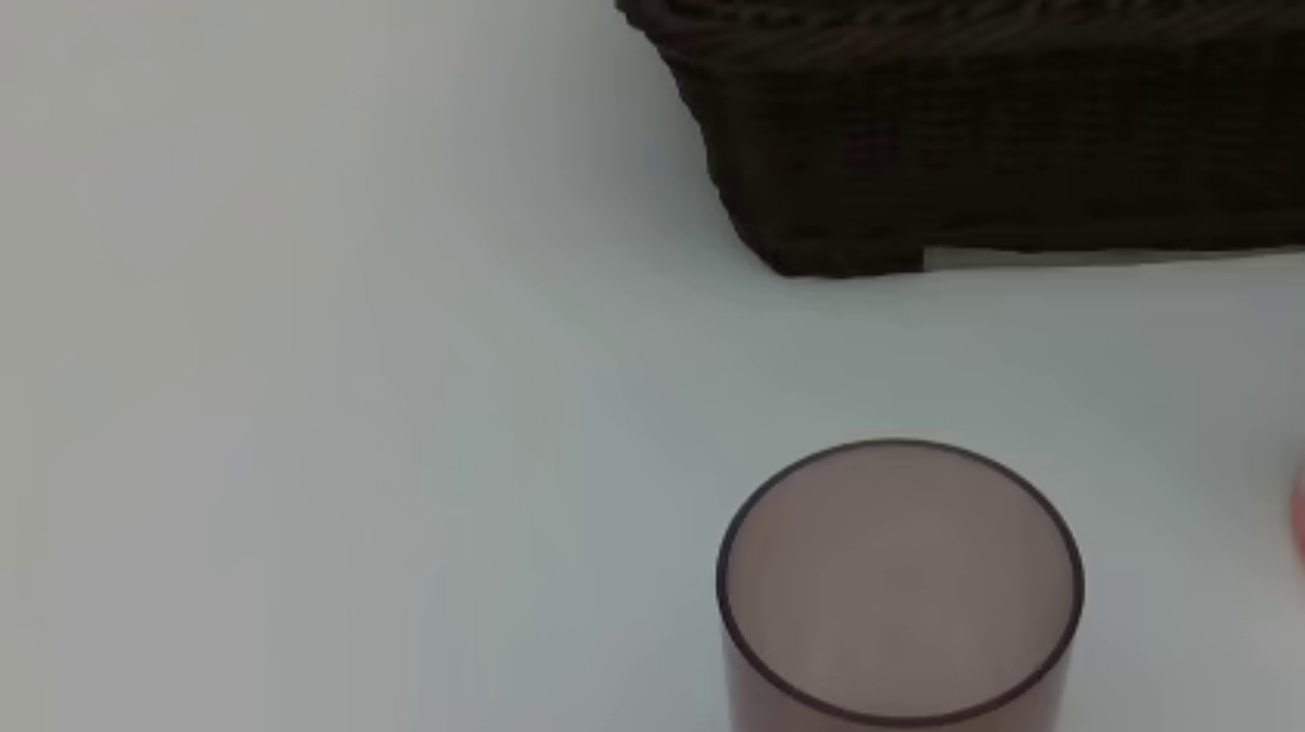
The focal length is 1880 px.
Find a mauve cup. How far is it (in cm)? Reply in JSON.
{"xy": [900, 581], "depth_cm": 40.0}
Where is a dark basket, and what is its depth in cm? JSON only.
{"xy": [1024, 10], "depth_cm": 46.9}
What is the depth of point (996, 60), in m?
0.48
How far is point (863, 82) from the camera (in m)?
0.48
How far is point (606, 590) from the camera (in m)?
0.47
